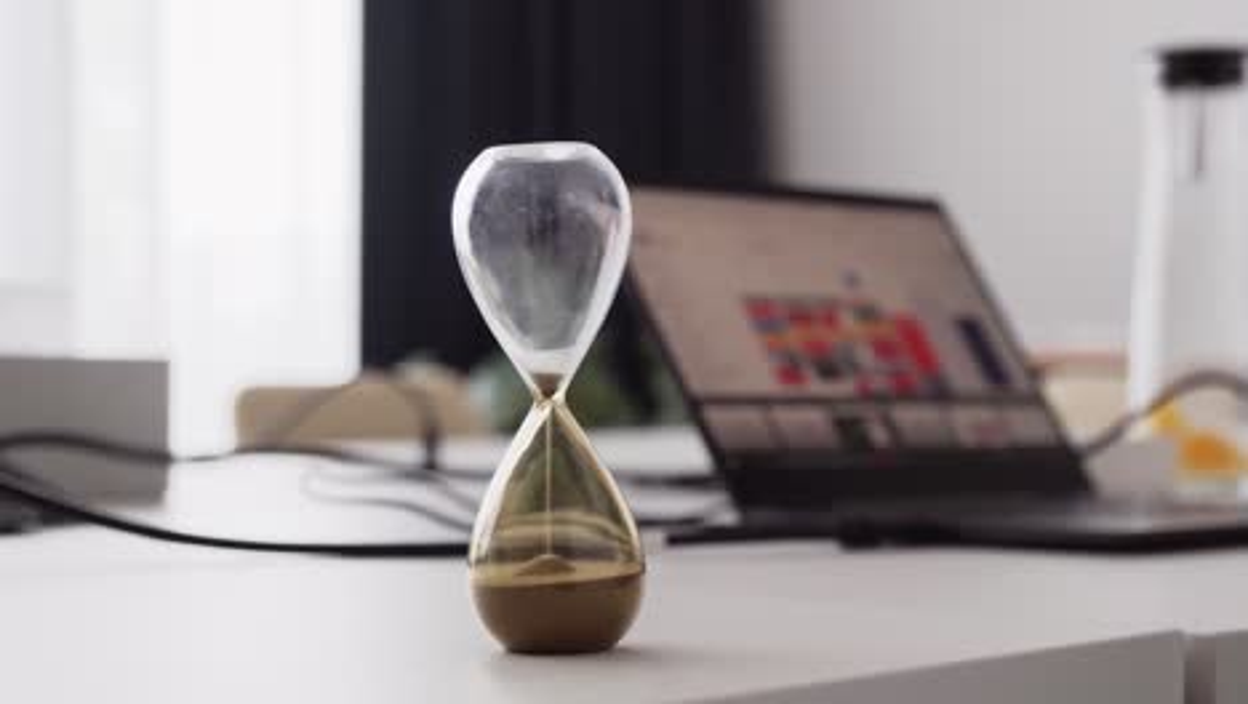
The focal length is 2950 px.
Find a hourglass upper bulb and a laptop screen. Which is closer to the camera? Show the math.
Hourglass upper bulb: pixel (542, 252), depth: about 97.0 cm
Laptop screen: pixel (830, 329), depth: about 163.7 cm
Depths: 97.0 < 163.7
Closer: hourglass upper bulb
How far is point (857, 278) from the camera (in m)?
1.686
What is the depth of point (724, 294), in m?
1.593
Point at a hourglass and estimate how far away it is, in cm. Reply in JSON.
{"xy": [548, 337], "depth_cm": 98.5}
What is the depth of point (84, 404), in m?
1.646
